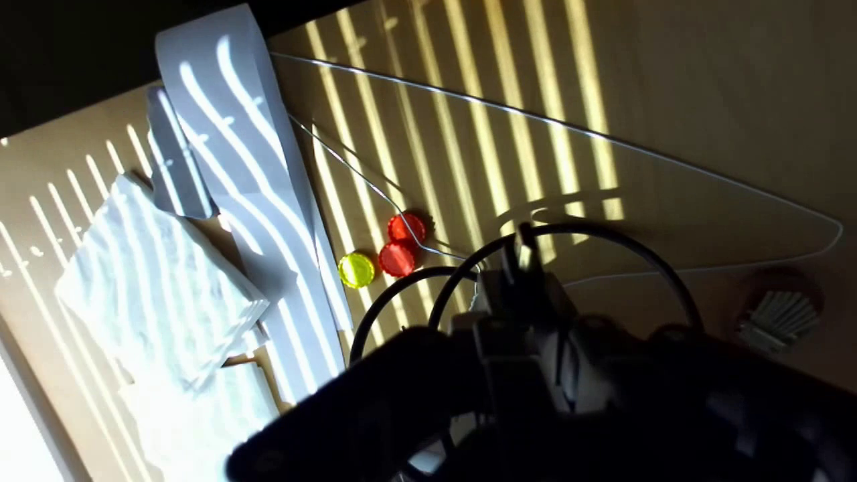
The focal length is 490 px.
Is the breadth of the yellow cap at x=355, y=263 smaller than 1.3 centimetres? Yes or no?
no
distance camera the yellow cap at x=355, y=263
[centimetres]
41.5 centimetres
